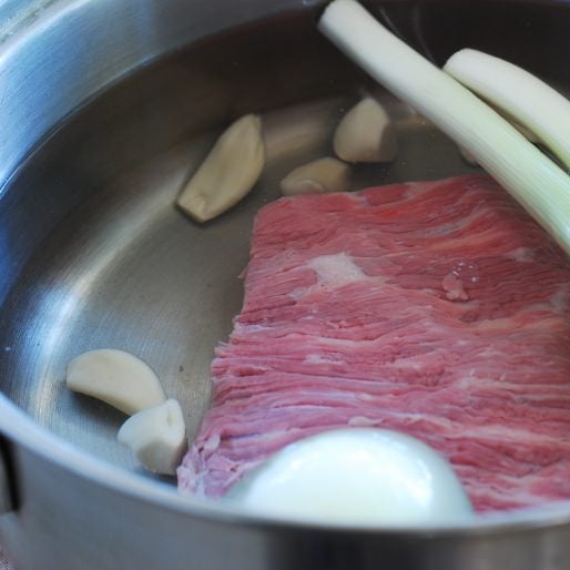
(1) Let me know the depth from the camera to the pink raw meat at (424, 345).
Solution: 40.9 centimeters
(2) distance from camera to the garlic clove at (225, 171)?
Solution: 49.2 centimeters
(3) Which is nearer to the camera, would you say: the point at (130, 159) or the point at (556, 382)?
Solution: the point at (556, 382)
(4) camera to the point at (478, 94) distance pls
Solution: 47.9 centimeters
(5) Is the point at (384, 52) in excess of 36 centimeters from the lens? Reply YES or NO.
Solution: YES
